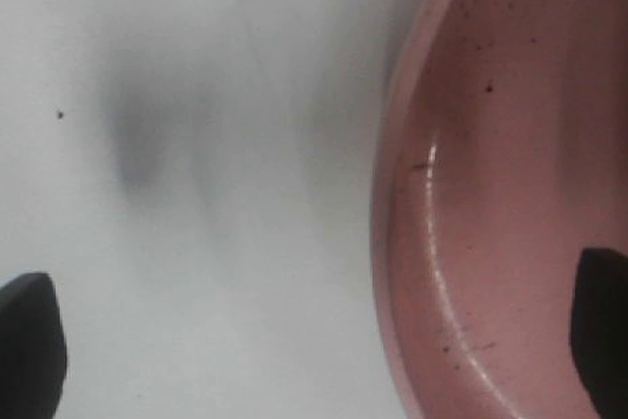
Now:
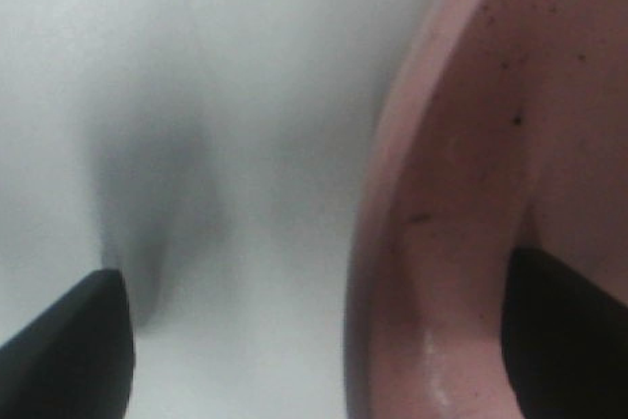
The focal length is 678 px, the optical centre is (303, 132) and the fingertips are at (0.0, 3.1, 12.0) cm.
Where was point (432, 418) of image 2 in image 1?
[437, 332]
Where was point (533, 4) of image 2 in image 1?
[496, 2]
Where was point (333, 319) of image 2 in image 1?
[362, 248]
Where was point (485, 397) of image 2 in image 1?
[476, 316]
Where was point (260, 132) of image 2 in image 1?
[301, 114]
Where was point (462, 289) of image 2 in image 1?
[455, 222]
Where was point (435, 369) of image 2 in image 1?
[438, 291]
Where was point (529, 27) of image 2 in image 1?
[494, 19]
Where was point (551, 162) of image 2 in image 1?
[517, 119]
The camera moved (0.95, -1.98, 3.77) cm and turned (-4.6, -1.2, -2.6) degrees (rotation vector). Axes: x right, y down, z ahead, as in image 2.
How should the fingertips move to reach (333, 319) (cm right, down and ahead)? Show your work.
Match in image 1: (362, 248)
Lens distortion: small
With the camera's turn undone = (362, 248) rotated by (4.6, 1.2, 2.6) degrees = (372, 196)
Shift in y = 196 - 319 = -123 px
Pixels from centre = 196 - 132 = 64 px
Depth = (focal length × move down - pixels from centre × move ahead) / shift = (678 × (-1.98) - 64 × 3.77) / (-123) = (-1342.44 - 241.28) / (-123) = -1583.72 / (-123) = 12.9 cm
Right of the camera = (x - centre x) × depth / focal length = (333 - 303) × 12.9 / 678 = 0.6 cm
Down from the camera = (y - centre y) × depth / focal length = (319 - 132) × 12.9 / 678 = 3.6 cm
Offset = (right, down, depth) - fingertips = (0.6, 3.6, 12.9) - (0.0, 3.1, 12.0) = (0.6, 0.5, 0.9) cm
Is that point where the fingertips would close? maybe
